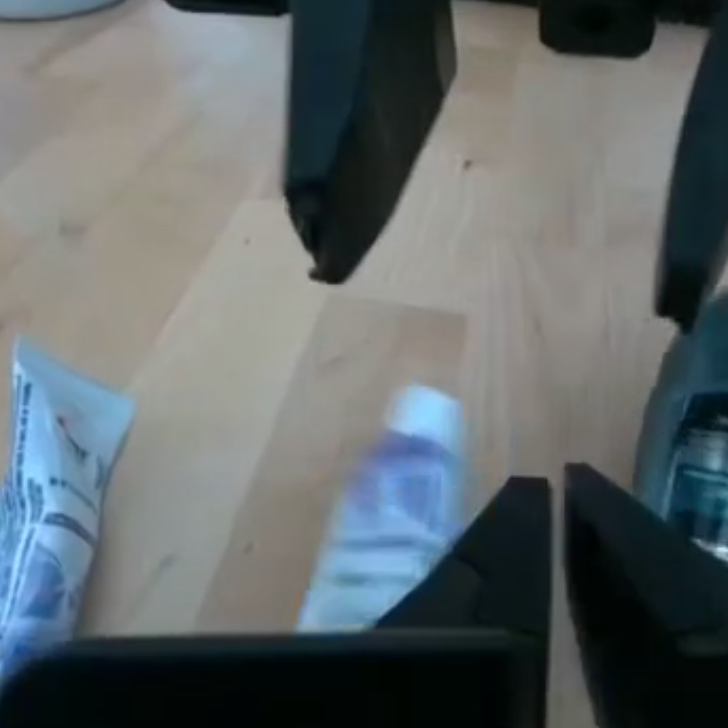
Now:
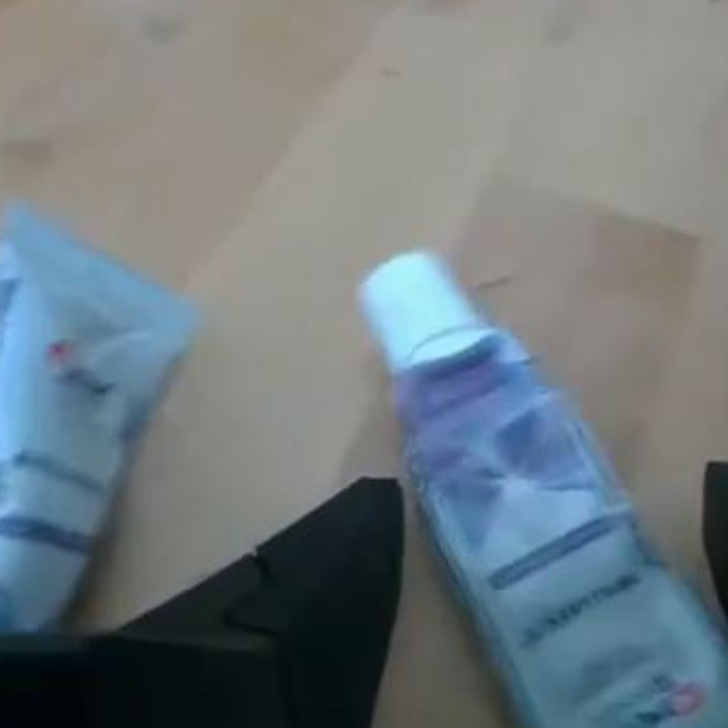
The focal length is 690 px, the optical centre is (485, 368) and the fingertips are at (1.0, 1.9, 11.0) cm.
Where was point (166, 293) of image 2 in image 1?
[110, 395]
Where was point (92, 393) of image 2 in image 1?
[80, 455]
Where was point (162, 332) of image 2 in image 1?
[110, 422]
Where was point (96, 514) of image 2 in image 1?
[95, 525]
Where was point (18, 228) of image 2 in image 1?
[23, 354]
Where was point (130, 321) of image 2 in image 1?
[92, 412]
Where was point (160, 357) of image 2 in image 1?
[113, 435]
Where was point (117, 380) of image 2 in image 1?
[91, 449]
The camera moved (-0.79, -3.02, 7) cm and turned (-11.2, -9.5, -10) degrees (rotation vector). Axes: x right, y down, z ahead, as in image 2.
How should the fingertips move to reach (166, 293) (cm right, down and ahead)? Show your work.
In image 1: (110, 395)
Lens distortion: small
With the camera's turn undone = (110, 395) rotated by (11.2, 9.5, 10) degrees = (254, 210)
Disparity in x = 254 − 166 = 88 px
Pixels from centre = 254 − 485 = -231 px
Depth = (focal length × move right − pixels from centre × move ahead) ÷ disparity = (690 × (-0.79) − (-231) × 7) ÷ 88 = (-545.1 − (-1617)) ÷ 88 = 1071.9 ÷ 88 = 12.2 cm
Right of the camera = (x − centre x) × depth ÷ focal length = (166 − 485) × 12.2 ÷ 690 = -5.6 cm
Down from the camera = (y − centre y) × depth ÷ focal length = (293 − 368) × 12.2 ÷ 690 = -1.3 cm
Offset = (right, down, depth) − fingertips = (-5.6, -1.3, 12.2) − (1.0, 1.9, 11.0) = (-6.6, -3.2, 1.2) cm
Would the fingertips close on that exact spot? no
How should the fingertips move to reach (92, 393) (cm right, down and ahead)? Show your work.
In image 1: (80, 455)
Lens distortion: small
With the camera's turn undone = (80, 455) rotated by (11.2, 9.5, 10) degrees = (223, 262)
Disparity in x = 223 − 92 = 131 px
Pixels from centre = 223 − 485 = -262 px
Depth = (focal length × move right − pixels from centre × move ahead) ÷ disparity = (690 × (-0.79) − (-262) × 7) ÷ 131 = (-545.1 − (-1834)) ÷ 131 = 1288.9 ÷ 131 = 9.8 cm
Right of the camera = (x − centre x) × depth ÷ focal length = (92 − 485) × 9.8 ÷ 690 = -5.6 cm
Down from the camera = (y − centre y) × depth ÷ focal length = (393 − 368) × 9.8 ÷ 690 = 0.4 cm
Offset = (right, down, depth) − fingertips = (-5.6, 0.4, 9.8) − (1.0, 1.9, 11.0) = (-6.6, -1.5, -1.2) cm
Would the fingertips close on that exact spot? no
